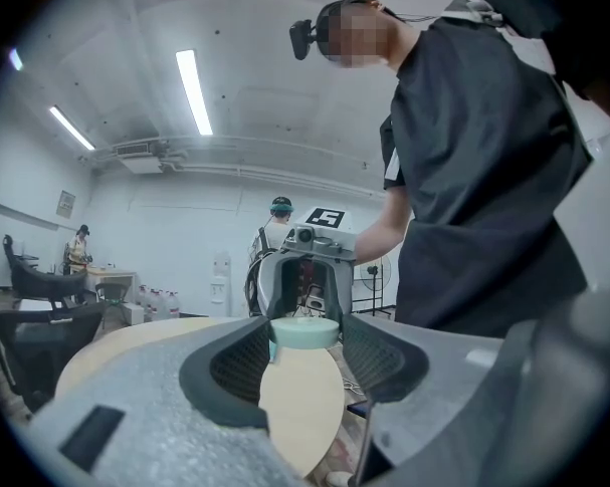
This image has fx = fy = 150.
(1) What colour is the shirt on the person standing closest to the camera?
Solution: The nearest person's shirt is black.
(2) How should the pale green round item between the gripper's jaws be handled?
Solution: Grip it evenly from both sides with gentle pressure and keep it level while moving it.
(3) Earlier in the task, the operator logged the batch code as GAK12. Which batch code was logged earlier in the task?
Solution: Batch code GAK12.
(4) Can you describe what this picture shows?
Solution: A wide-angle view past a gripper's jaws shows a person wearing a headset close by on the right, with other people, chairs and bottles further back in a white-walled room.
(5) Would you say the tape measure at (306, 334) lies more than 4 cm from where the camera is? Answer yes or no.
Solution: Yes
